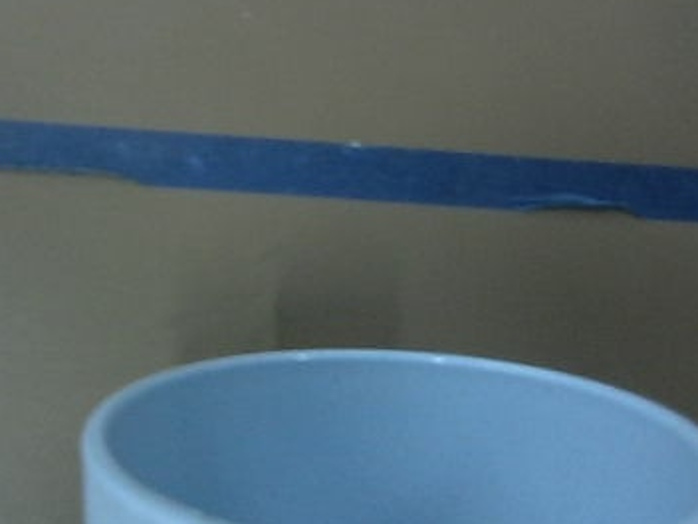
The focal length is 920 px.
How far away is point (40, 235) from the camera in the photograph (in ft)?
0.527

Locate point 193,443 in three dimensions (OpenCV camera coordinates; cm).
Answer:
(-2.4, 2.8, 14.4)

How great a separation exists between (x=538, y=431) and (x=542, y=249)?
0.114ft

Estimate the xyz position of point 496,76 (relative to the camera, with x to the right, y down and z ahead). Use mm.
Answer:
(27, -34, 168)

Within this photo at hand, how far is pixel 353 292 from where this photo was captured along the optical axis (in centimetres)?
16.7

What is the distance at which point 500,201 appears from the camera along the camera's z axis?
16.9 centimetres

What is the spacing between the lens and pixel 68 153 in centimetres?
16.1

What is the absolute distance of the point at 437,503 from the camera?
0.148m

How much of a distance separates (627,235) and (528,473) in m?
0.050

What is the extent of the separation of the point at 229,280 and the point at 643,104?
8.2 cm

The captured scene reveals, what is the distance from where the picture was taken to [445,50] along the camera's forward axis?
0.167 m

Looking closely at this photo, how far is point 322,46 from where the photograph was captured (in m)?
0.165

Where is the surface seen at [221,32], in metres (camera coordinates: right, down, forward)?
(-0.023, -0.041, 0.163)

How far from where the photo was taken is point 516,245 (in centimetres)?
17.0

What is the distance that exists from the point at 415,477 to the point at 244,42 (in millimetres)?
80

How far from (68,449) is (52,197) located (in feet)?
0.147

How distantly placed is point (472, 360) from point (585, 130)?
4.8cm

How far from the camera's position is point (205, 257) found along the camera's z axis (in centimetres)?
16.4
